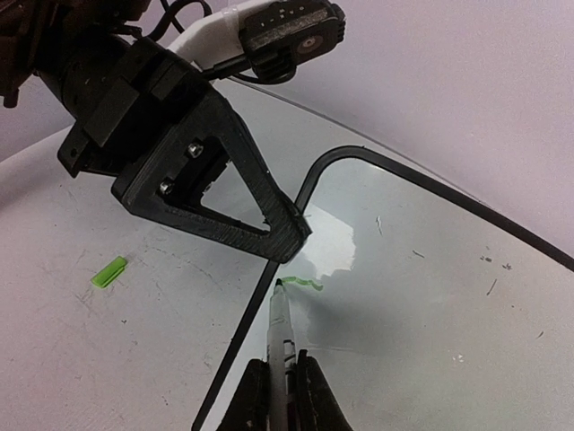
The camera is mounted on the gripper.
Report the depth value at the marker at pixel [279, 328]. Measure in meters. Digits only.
0.105
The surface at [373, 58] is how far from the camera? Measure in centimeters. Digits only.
49.7
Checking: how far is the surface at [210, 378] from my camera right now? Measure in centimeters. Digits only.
22.9
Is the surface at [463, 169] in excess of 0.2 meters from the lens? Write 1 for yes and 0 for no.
1
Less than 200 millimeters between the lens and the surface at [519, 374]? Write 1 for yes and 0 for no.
1
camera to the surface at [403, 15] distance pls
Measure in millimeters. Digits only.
417
